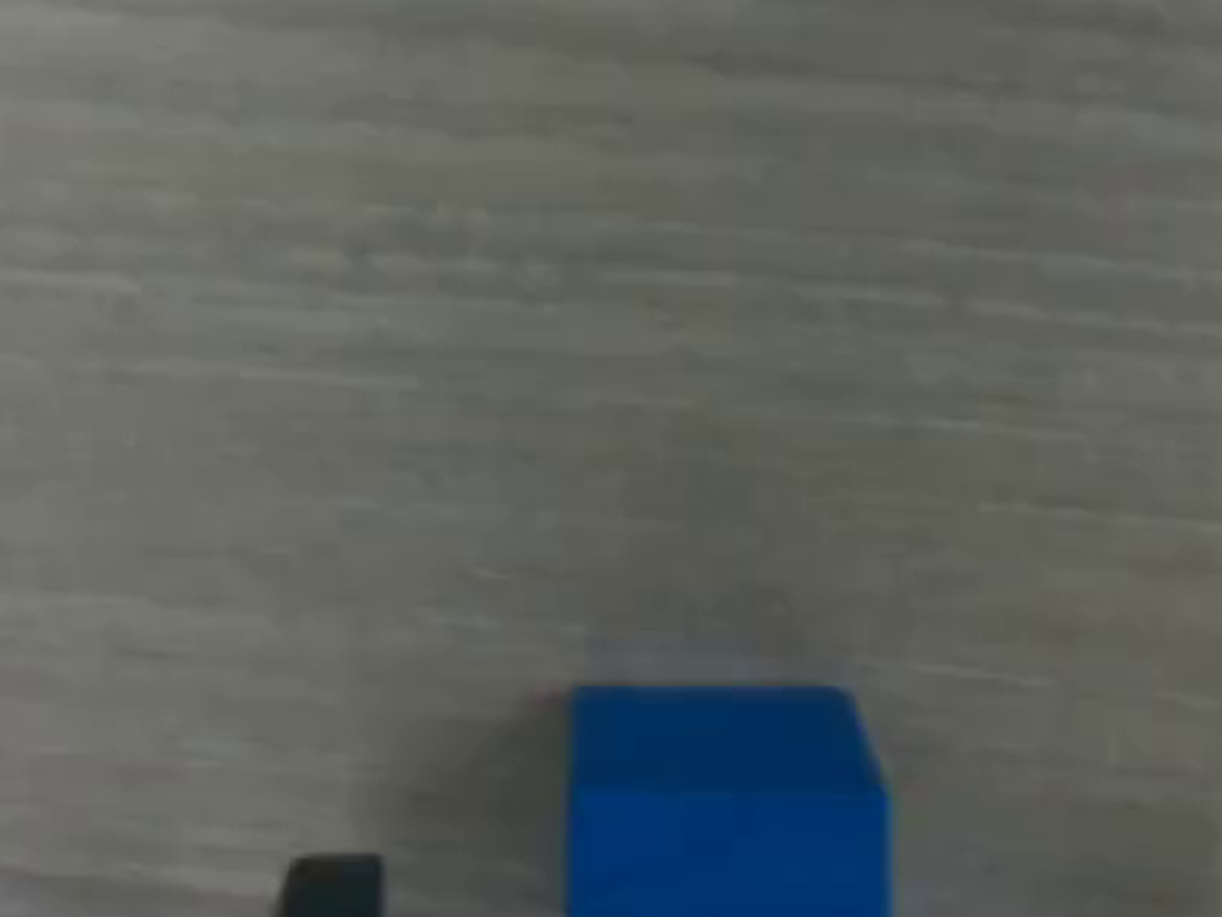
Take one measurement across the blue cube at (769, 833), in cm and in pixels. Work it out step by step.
True size ≈ 2.5 cm
Edges: (567, 833), (891, 833)
Size in pixels = 891 − 567 = 324 px
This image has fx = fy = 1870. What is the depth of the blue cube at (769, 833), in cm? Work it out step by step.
Depth = focal length × true size ÷ size in pixels = 1870 × 2.5 ÷ 324 = 14.4 cm
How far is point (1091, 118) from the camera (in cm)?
16.8
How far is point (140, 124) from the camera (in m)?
0.17
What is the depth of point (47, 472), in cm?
17.3
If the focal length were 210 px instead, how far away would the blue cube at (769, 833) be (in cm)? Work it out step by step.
Depth = focal length × true size ÷ size in pixels = 210 × 2.5 ÷ 324 = 1.6 cm
